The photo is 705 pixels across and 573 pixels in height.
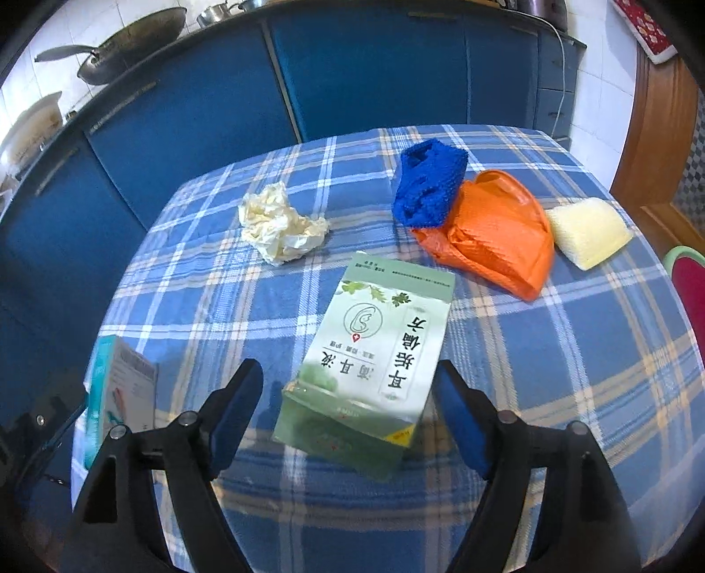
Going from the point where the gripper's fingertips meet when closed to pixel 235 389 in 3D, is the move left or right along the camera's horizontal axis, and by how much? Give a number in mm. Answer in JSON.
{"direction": "left", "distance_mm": 43}

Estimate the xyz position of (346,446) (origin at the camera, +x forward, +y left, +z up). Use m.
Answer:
(0.095, 0.001, -0.061)

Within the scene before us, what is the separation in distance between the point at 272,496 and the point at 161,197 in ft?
1.80

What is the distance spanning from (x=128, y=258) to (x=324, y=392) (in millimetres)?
607

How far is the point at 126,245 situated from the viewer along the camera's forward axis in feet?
1.42

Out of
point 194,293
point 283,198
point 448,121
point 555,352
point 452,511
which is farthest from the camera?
point 448,121

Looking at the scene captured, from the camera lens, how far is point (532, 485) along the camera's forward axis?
7.8 cm

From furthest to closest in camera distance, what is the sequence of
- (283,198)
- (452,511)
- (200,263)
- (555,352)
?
1. (200,263)
2. (283,198)
3. (555,352)
4. (452,511)

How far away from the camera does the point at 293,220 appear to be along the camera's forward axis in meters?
0.16

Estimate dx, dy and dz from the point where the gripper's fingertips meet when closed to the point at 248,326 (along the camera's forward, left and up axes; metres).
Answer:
(0.035, 0.066, 0.014)

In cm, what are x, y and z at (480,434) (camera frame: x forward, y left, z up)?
(6.6, -3.9, -4.3)

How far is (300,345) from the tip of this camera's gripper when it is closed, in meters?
0.04

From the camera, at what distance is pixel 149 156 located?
35.2 cm

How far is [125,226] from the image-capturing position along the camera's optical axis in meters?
0.41

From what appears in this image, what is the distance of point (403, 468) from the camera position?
0.10 metres

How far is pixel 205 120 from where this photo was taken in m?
0.36

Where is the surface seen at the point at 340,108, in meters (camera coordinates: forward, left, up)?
(0.458, 0.018, 0.372)

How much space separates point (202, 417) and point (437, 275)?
11.7 cm

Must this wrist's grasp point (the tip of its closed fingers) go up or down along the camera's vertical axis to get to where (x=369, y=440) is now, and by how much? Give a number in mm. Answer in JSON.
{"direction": "down", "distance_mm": 20}

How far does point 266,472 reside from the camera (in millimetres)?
108

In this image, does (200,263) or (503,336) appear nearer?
(503,336)

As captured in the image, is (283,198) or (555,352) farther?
(283,198)

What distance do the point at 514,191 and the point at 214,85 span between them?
48.6 centimetres

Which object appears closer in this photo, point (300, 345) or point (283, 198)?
point (300, 345)

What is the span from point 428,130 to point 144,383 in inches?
15.21

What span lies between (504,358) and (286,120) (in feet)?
1.72

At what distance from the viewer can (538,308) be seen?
0.13 metres
